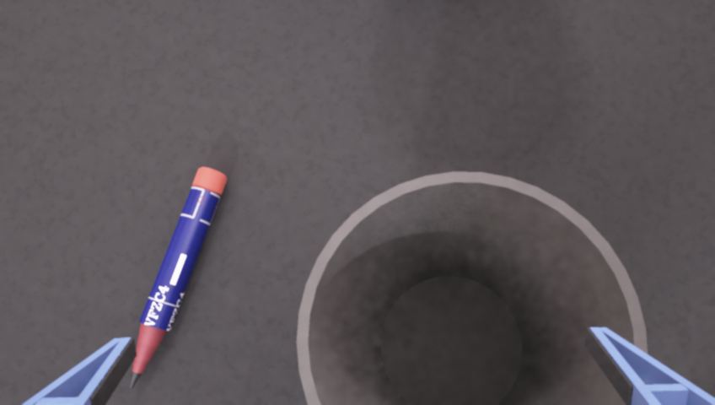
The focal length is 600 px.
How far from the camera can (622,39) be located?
0.26 m

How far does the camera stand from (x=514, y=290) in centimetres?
21.8

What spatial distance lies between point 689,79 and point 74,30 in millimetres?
286

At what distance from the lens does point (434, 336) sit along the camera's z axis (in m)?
0.23

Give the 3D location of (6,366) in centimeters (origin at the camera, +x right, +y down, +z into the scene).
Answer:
(-14.9, 7.0, 25.3)

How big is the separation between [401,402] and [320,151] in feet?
0.36

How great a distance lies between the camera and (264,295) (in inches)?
9.83

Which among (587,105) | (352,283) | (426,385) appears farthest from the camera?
(587,105)

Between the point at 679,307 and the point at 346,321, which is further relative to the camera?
the point at 679,307

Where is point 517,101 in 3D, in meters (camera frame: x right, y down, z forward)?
(0.070, -0.044, 0.260)

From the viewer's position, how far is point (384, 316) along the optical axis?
23.5cm

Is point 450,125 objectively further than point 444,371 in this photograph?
Yes

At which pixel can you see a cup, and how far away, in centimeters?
(463, 299), 23.7 centimeters

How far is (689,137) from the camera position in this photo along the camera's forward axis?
248 millimetres

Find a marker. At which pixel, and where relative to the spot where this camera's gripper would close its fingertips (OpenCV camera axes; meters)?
[177,266], offset (-0.074, -0.005, 0.110)

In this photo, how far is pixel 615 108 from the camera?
0.836 ft

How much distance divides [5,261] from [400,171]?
0.590 feet

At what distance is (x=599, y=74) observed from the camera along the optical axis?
0.26m

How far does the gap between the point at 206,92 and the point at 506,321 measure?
0.17 meters
